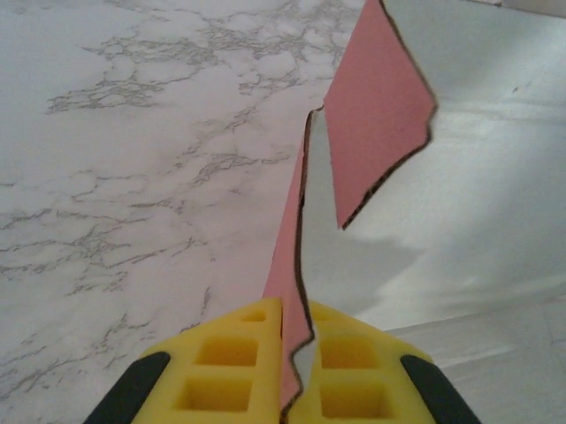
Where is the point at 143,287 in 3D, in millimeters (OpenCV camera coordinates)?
(-67, 37, 166)

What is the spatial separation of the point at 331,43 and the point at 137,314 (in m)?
0.267

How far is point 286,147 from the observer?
233mm

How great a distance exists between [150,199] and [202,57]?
0.399 ft

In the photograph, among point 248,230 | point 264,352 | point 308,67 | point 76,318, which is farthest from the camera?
point 308,67

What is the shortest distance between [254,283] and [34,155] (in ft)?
0.438

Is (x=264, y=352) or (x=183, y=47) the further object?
(x=183, y=47)

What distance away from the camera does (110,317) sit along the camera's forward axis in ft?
0.512

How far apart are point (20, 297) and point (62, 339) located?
0.027 meters

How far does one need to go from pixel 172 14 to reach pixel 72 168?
152mm

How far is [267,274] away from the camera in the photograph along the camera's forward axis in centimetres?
18.8

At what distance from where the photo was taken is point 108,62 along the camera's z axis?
22.3cm

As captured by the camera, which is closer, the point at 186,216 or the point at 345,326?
the point at 345,326

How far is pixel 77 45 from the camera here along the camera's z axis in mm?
222

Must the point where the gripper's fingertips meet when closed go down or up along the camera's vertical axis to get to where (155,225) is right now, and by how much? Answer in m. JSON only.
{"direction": "up", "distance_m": 0.022}

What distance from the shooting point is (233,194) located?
0.671 feet

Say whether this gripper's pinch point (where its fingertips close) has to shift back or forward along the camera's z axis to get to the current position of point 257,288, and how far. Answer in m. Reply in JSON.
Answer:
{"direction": "forward", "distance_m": 0.088}

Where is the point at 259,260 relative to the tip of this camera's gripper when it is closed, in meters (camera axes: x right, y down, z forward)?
(-0.013, -0.002, 0.095)

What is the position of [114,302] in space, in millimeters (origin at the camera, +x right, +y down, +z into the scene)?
(-78, 43, 159)

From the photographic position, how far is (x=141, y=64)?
23.1 cm

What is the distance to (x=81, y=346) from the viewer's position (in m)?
0.148

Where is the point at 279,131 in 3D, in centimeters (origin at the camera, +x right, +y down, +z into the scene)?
(-0.2, -5.5, 23.8)

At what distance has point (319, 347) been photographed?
69mm

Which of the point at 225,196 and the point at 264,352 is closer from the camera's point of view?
the point at 264,352

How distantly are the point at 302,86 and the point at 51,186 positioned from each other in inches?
7.16

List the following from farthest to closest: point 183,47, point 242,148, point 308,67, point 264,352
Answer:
1. point 308,67
2. point 183,47
3. point 242,148
4. point 264,352

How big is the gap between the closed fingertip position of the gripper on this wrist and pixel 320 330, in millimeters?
24
